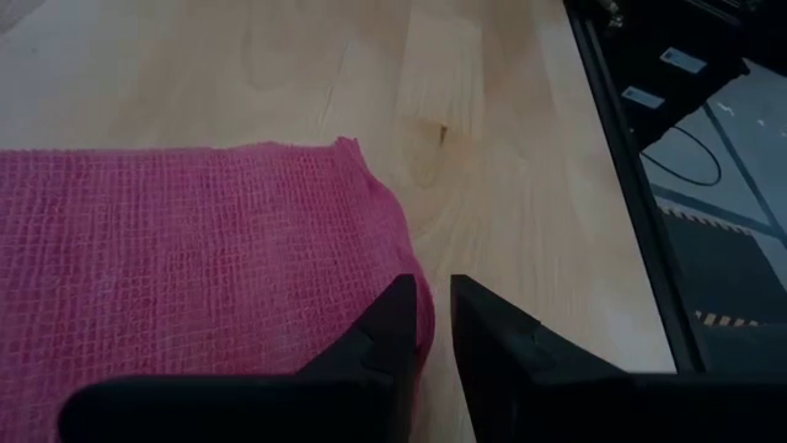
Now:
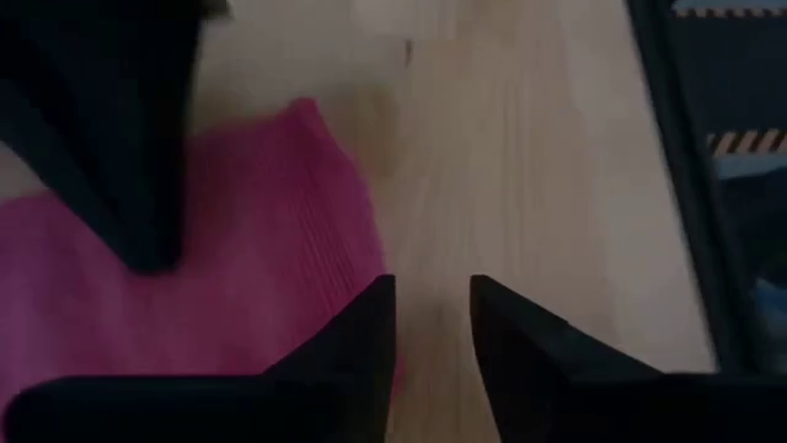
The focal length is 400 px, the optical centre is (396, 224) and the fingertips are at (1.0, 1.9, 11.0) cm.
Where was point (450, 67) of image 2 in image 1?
[475, 158]
